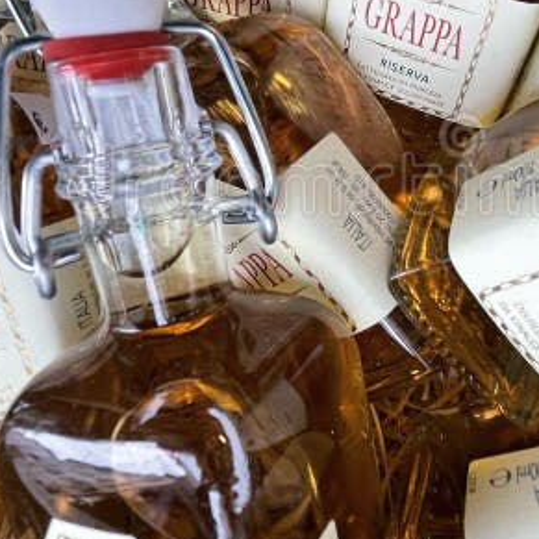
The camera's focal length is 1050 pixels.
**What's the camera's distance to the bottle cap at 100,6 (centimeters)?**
14.5

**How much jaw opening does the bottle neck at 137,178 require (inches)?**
1.0

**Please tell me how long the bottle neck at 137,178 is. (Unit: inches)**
1.8

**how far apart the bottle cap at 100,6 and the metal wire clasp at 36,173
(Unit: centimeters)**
3.7

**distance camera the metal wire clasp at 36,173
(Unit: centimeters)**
16.9

